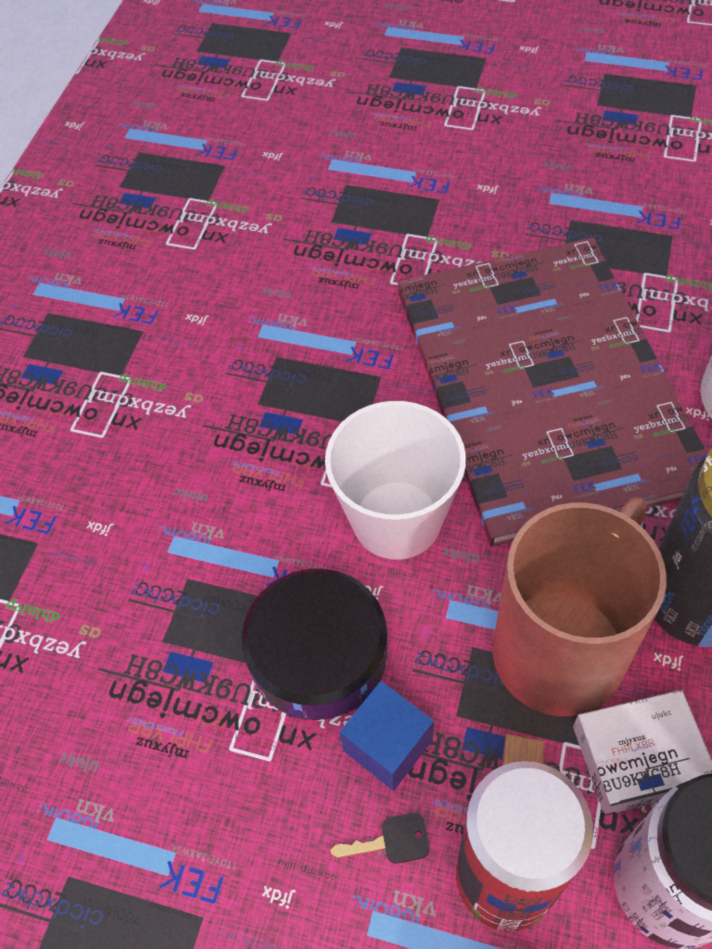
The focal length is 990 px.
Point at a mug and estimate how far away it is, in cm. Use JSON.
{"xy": [578, 595], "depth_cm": 60.4}
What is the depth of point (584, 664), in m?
0.502
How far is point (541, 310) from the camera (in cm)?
71.9
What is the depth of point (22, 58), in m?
1.935
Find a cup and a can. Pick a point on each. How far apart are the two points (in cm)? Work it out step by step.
Cup: at (396, 475), depth ≈ 65.3 cm
Can: at (521, 844), depth ≈ 41.1 cm
Difference in the image plane ≈ 15.9 cm
Depth difference = 65.3 - 41.1 = 24.2 cm
Distance = √(difference in the image plane² + depth difference²) = √(15.9² + 24.2²) = 29.0 cm
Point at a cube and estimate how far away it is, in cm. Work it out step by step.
Pixel: (387, 735)
Edge pixels: (362, 766), (410, 704)
Size in pixels = √((410 - 362)² + (766 - 704)²) = 78 px
Actual size ≈ 4.6 cm
Distance from the camera = focal length × actual size / size in pixels = 990 × 4.6 / 78 = 58.4 cm
